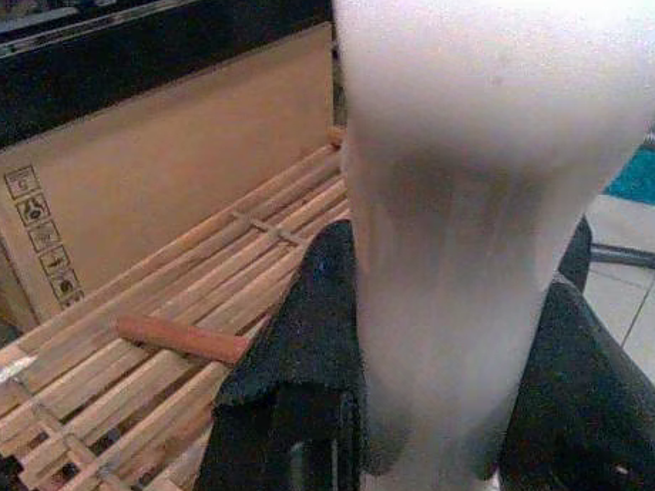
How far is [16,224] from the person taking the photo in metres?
0.594

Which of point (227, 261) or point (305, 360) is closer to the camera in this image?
point (305, 360)

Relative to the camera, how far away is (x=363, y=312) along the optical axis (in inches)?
2.55

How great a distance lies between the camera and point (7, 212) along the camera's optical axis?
0.584 meters

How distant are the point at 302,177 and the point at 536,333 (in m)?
0.704

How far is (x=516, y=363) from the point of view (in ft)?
0.212

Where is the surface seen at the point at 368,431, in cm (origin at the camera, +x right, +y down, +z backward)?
(0.5, 2.2, -6.9)

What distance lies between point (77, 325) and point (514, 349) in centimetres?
55.4

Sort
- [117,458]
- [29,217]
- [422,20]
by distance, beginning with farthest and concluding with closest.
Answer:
[29,217] > [117,458] > [422,20]

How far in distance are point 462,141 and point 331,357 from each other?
0.027 meters

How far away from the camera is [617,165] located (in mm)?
66

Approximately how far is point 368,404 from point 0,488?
76.8 cm

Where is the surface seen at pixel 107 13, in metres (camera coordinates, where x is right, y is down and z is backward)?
(-0.214, -0.227, -0.572)

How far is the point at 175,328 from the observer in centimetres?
49.2

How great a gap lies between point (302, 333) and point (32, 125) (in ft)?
1.892

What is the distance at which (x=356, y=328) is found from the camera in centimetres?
6.7

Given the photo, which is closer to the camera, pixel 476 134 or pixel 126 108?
pixel 476 134

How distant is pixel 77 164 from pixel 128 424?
0.896ft

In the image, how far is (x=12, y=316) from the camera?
698 mm

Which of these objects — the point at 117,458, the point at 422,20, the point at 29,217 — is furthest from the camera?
the point at 29,217

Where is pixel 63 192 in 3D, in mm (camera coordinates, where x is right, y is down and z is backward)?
(-270, -55, -616)

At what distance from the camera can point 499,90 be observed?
2.30 inches
